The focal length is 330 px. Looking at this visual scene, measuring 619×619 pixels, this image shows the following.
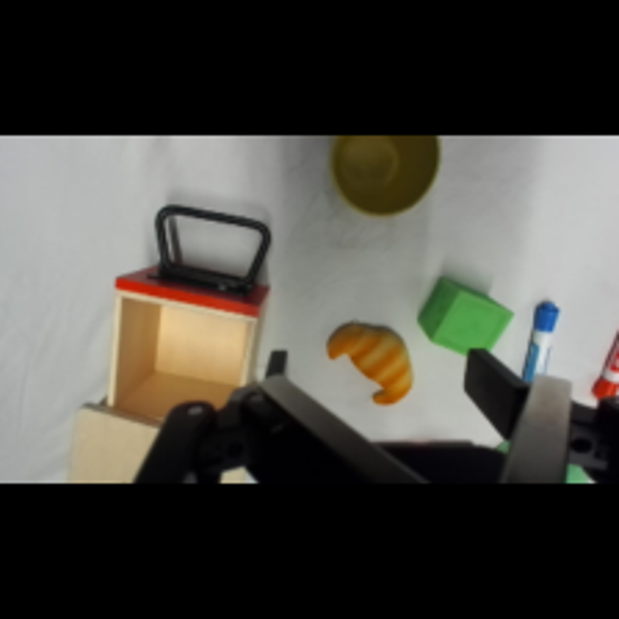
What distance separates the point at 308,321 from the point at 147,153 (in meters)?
0.223

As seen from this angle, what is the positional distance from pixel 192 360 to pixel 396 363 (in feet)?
0.738

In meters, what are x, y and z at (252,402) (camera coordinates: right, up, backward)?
(-0.018, -0.028, -0.106)

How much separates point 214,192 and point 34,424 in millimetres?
361

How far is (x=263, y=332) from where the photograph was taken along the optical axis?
369 mm

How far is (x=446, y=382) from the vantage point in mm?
389

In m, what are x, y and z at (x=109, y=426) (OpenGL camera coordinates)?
(-0.177, -0.100, -0.294)

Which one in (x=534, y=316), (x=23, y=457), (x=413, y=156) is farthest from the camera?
(x=23, y=457)

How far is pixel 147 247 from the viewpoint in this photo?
0.338 m

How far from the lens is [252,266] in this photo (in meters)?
0.306

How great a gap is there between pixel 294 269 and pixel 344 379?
14.2cm

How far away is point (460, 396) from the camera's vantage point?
0.395 m

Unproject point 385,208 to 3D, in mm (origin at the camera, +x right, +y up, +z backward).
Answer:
(60, 84, -266)

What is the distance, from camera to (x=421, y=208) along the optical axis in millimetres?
325

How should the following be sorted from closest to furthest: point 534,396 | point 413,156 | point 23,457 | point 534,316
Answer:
point 534,396, point 413,156, point 534,316, point 23,457

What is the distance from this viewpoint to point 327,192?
12.60 inches

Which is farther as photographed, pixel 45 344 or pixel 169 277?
pixel 45 344

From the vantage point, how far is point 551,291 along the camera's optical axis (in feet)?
1.156

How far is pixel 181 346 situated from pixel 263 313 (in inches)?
4.42

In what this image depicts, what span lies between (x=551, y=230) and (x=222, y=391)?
37.9cm

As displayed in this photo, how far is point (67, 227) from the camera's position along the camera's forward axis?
13.06 inches

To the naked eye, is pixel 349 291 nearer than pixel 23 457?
Yes
